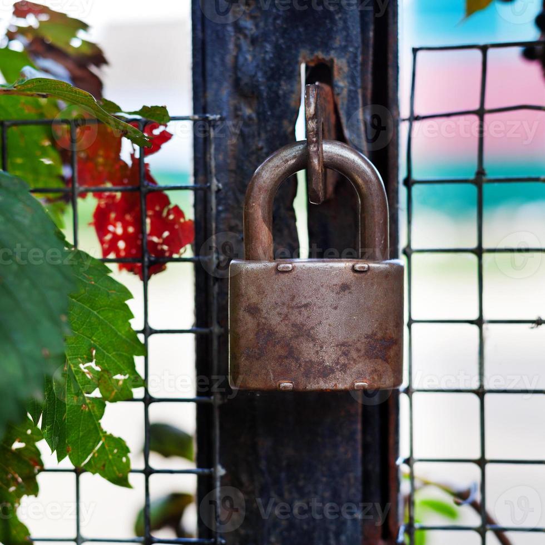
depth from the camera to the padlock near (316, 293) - 32.3 centimeters
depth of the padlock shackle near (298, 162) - 33.0 centimeters
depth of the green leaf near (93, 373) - 33.3 centimeters
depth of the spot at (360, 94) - 36.9 centimeters
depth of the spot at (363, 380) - 32.2 centimeters
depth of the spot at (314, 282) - 32.3 centimeters
